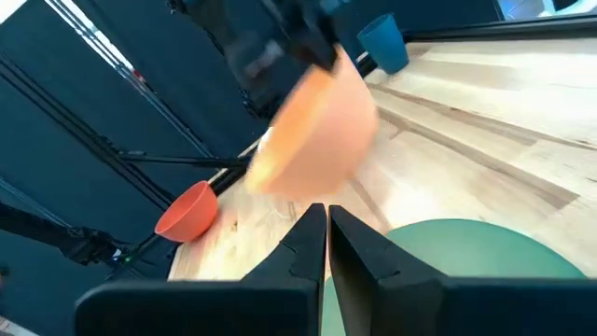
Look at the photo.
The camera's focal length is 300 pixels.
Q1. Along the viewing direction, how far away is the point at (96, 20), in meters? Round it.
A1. 1.44 meters

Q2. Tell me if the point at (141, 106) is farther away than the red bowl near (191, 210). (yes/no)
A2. Yes

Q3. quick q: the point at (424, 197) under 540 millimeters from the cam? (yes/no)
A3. Yes

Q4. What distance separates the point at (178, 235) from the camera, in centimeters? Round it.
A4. 63 centimeters

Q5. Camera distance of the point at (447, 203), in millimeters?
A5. 302 millimeters

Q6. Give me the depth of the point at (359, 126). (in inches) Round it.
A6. 11 inches

